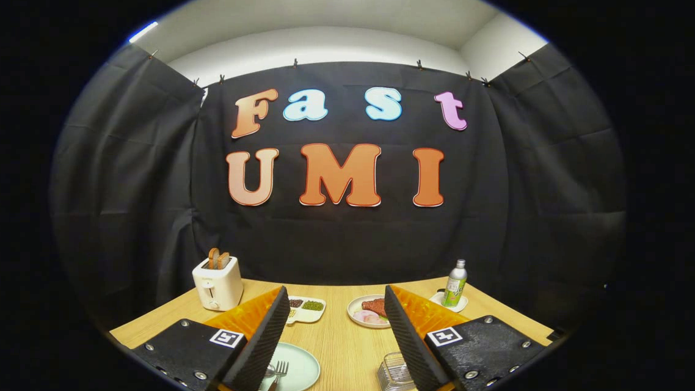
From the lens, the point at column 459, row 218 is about 87.8 cm away.
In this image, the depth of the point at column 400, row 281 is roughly 86.1 cm.
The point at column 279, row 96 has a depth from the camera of 92.3 cm.
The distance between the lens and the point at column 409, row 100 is 91.2 cm.
